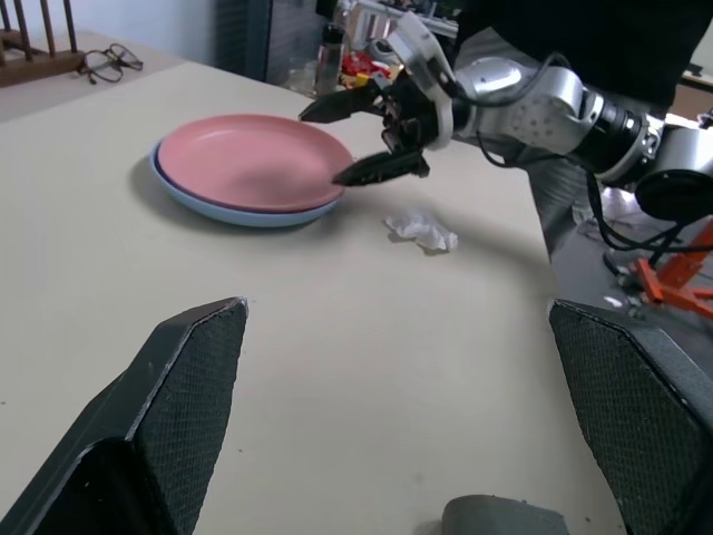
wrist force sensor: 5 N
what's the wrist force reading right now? The wrist force sensor reads 5 N.
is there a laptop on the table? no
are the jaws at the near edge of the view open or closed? open
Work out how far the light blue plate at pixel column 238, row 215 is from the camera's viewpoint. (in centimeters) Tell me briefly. Its depth is about 36.6 cm.
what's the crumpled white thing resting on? the table
